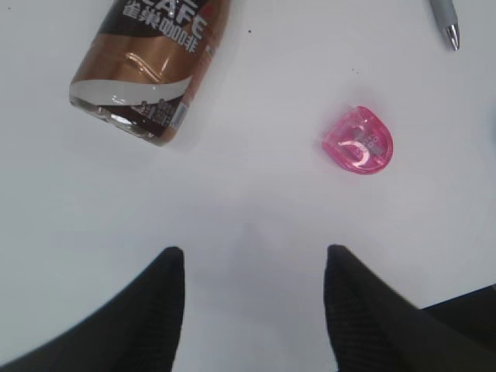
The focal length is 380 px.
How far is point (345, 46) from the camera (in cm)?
24.9
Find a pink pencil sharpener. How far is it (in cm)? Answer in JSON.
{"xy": [357, 141], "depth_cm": 24.2}
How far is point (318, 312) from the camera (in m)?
0.269
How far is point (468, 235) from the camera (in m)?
0.273
